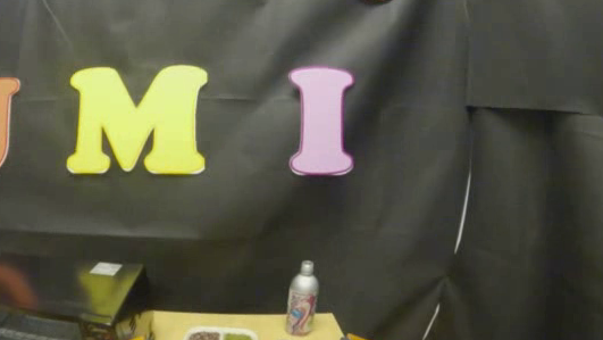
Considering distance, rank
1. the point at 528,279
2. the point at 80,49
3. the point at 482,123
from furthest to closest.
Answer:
the point at 482,123 > the point at 80,49 > the point at 528,279

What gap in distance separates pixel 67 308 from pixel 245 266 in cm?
46.6

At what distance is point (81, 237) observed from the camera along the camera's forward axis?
726mm

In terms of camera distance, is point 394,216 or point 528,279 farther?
point 394,216

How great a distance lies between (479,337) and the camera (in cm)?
73.6

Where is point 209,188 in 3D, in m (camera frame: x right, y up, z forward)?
(-0.211, -0.046, 0.816)

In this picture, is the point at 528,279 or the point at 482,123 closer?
the point at 528,279

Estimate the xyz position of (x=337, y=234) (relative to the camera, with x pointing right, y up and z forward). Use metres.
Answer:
(0.092, -0.177, 0.873)

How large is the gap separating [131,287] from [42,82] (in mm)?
629

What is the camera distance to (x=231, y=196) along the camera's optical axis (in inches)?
32.20

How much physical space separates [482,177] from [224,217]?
0.659 m

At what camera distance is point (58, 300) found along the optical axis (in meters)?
0.439

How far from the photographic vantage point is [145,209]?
78.8 cm

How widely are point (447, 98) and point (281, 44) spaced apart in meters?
0.464

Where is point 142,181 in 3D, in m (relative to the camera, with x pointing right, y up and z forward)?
(-0.369, -0.026, 0.788)

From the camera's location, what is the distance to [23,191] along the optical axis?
2.266 feet

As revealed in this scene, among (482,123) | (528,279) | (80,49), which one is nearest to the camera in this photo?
(528,279)

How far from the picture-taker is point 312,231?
86.3 cm

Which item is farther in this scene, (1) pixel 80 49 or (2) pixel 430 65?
(2) pixel 430 65

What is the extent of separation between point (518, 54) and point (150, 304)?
3.499 ft

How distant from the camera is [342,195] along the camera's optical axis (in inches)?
34.30

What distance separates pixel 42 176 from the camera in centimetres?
71.2

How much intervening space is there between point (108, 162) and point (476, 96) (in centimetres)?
95.7
